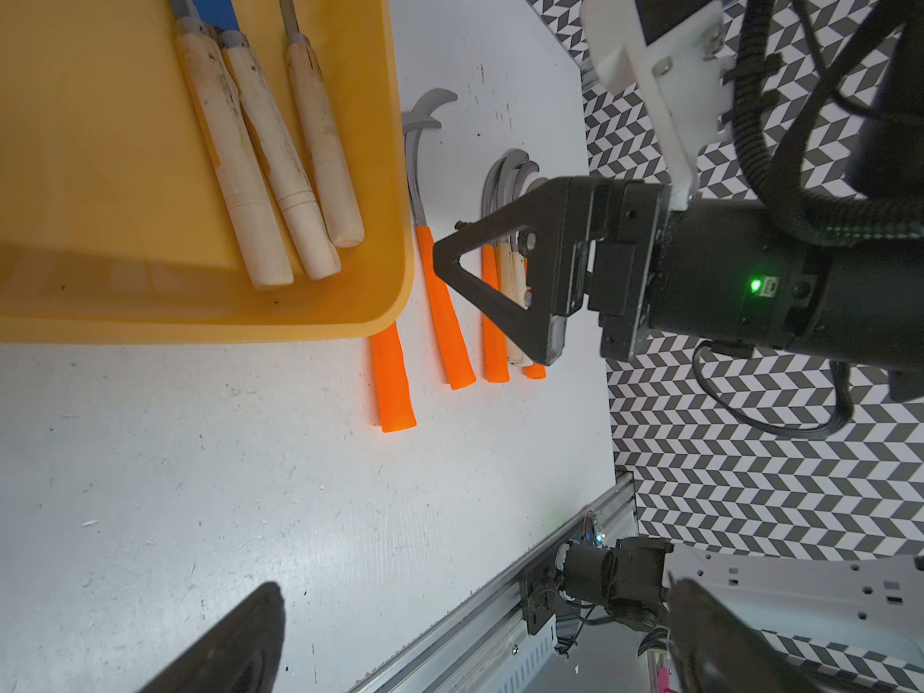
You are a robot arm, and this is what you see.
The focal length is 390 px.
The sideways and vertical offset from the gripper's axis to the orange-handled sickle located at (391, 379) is 4.3 centimetres to the left and 6.6 centimetres down.
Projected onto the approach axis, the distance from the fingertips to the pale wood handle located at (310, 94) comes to 24.4 centimetres.
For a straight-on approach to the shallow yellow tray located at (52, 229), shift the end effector 18.3 centimetres to the left and 5.8 centimetres up.
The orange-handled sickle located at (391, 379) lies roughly 22.7 centimetres from the fingertips.
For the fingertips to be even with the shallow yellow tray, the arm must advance 12.5 centimetres.
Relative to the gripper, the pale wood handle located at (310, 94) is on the left.
